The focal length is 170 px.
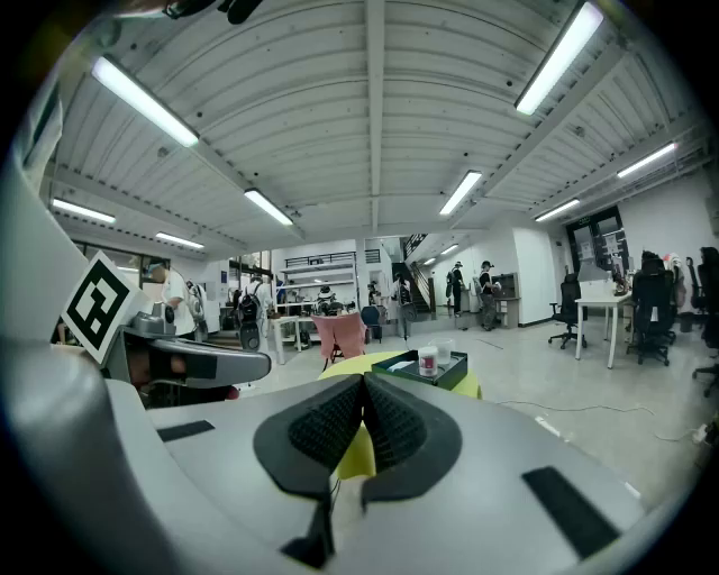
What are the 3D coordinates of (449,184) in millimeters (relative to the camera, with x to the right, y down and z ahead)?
(1608, -1970, 2677)

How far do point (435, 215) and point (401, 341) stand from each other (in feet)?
10.514

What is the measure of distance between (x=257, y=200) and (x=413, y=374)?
288.1 centimetres

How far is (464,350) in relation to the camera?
8.652ft

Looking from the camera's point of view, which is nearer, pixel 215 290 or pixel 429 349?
pixel 429 349

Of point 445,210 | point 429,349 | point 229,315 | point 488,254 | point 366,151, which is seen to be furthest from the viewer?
point 229,315

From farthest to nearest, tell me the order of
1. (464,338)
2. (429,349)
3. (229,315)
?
(229,315)
(464,338)
(429,349)

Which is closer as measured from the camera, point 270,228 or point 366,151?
point 366,151

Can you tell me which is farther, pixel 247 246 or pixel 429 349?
pixel 247 246

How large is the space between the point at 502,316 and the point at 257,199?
5.586 meters

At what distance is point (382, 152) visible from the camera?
195.1 centimetres

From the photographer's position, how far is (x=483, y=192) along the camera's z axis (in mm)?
2587

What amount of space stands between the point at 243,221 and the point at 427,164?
390.4 centimetres

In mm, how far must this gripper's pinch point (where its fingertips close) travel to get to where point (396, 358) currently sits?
620

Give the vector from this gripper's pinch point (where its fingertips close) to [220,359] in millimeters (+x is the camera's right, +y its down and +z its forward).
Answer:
(-111, 4, 4)

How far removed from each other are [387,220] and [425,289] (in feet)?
8.518

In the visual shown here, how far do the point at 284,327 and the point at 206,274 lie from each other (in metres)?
3.546

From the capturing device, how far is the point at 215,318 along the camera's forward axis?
4699 mm

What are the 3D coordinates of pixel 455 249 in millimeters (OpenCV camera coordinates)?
(3199, -1412, 5428)

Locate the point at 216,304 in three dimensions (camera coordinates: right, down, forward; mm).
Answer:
(-5065, 499, 4789)

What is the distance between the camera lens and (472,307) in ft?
15.343

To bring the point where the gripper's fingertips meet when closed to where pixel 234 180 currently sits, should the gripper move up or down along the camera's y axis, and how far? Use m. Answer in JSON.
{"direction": "up", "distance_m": 1.627}

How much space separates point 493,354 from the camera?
7.379 feet

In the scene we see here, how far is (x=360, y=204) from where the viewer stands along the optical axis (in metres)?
3.348

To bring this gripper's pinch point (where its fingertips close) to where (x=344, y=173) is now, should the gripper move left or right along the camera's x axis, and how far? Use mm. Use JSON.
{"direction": "left", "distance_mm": 293}

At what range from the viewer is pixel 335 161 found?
81.16 inches

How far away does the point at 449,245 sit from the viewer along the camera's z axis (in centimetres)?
528.3
